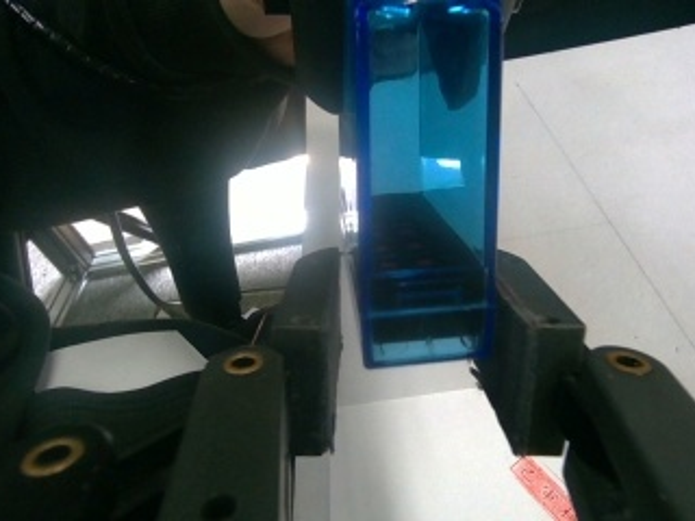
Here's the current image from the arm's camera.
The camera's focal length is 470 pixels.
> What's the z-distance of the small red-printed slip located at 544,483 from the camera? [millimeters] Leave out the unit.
195
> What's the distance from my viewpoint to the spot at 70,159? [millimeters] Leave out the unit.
324
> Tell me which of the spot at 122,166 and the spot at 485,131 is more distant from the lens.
spot at 122,166
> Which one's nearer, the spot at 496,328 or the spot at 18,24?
spot at 496,328
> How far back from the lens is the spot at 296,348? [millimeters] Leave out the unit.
74
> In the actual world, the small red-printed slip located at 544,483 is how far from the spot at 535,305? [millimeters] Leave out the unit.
155
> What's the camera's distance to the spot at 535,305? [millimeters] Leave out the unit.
77
